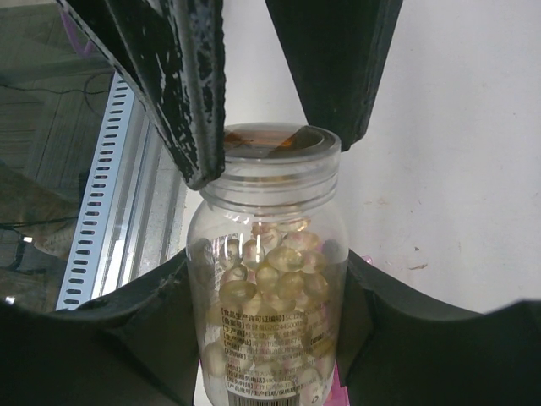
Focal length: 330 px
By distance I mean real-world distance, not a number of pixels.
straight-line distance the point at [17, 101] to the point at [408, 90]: 1675 mm
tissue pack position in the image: not in view
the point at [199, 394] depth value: 293 mm
